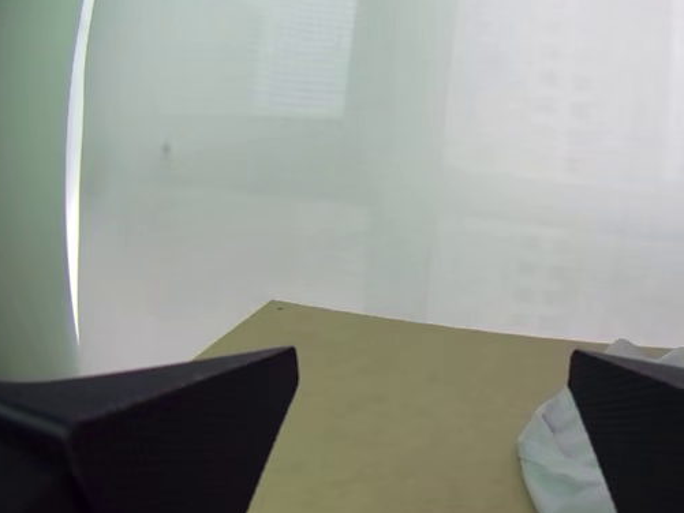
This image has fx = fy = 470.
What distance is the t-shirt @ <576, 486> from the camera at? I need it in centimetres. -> 26.6 centimeters
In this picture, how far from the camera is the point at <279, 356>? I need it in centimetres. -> 9.9 centimeters
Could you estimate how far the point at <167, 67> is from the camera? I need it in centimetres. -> 60.9 centimeters
